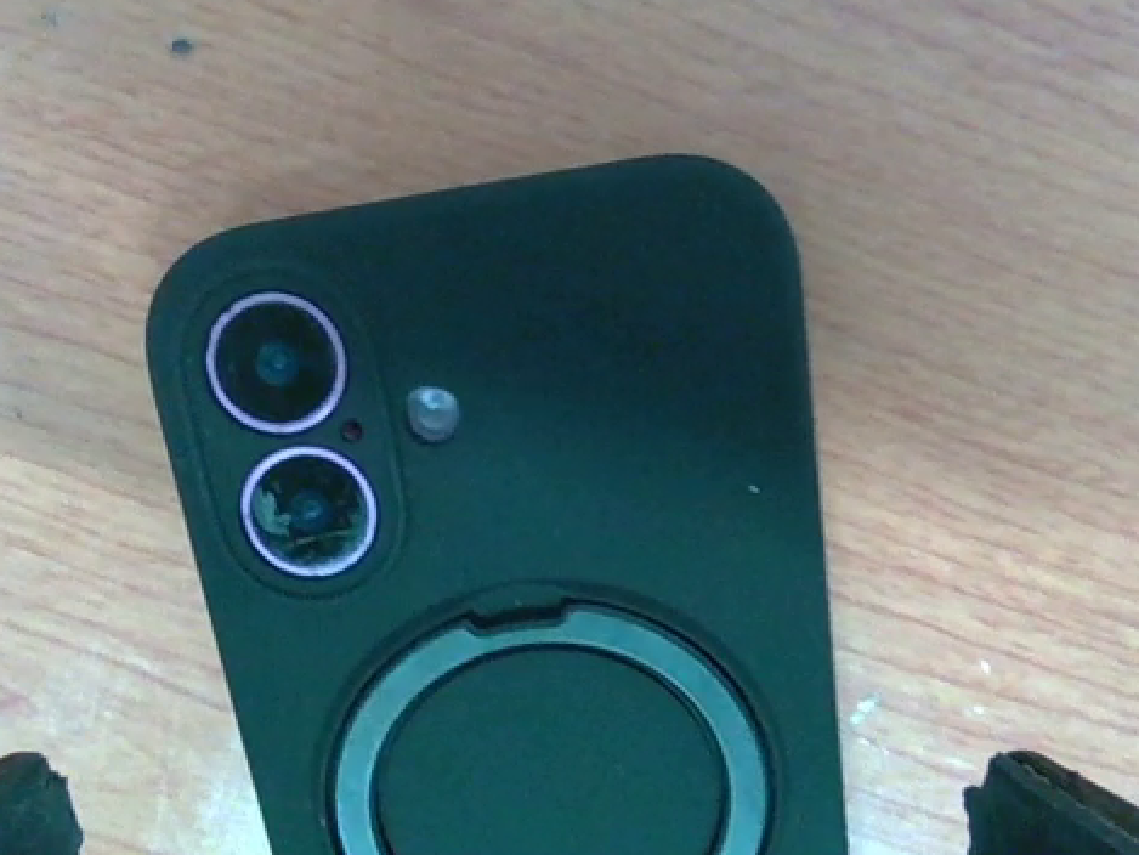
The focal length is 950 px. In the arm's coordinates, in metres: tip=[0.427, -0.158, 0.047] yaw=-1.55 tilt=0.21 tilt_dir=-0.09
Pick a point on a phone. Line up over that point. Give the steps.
Phone: at (489, 428)
Spot straight below the gripper: (512, 692)
Gap right in the picture ≈ -0.002 m
Gap up in the picture ≈ 0.034 m
Picture right, in the arm's axes = (cos(yaw), sin(yaw)) = (cos(-1.55), sin(-1.55)) = (0.021, -1.000)
Picture up, in the arm's axes = (-sin(yaw), cos(yaw)) = (1.000, 0.021)
Move = gap right × picture right + gap up × picture up = -0.002 × (0.021, -1.000) + 0.034 × (1.000, 0.021) = (0.034, 0.003) m
Goal = tip + move = (0.427, -0.158) + (0.034, 0.003) = (0.461, -0.155) m
Length of the move = √(0.034² + 0.003²) = 0.034 m
Lined up before moving (within 0.02 m)? 0.034 ≥ 0.02, so no
